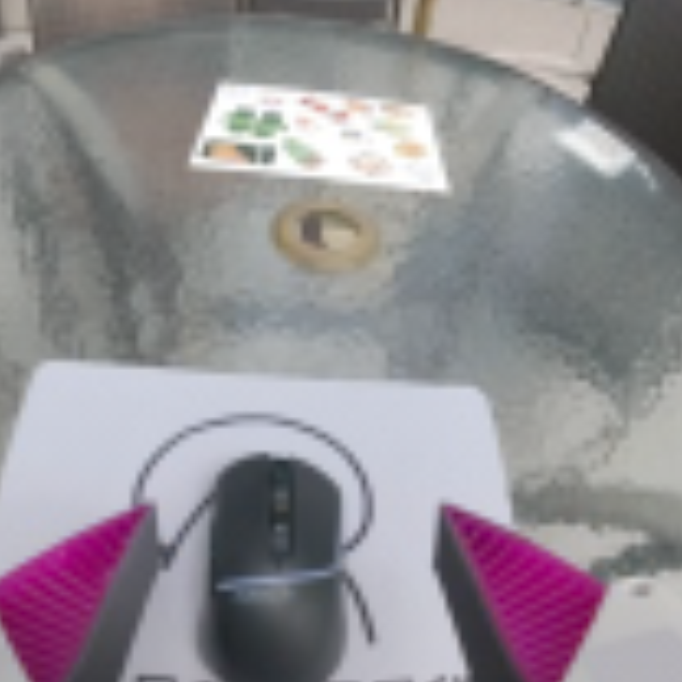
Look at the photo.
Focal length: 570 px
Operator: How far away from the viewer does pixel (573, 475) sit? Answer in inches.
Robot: That's 12.3in.
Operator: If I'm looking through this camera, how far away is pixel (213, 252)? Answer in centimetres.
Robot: About 38.2cm from the camera.
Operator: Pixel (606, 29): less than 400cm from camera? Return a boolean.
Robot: True
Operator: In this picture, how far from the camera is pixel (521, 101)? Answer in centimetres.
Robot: I'd say 61.2cm.
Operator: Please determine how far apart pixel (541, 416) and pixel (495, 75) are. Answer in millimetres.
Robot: The distance is about 497mm.
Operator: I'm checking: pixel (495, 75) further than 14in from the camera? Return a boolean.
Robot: True
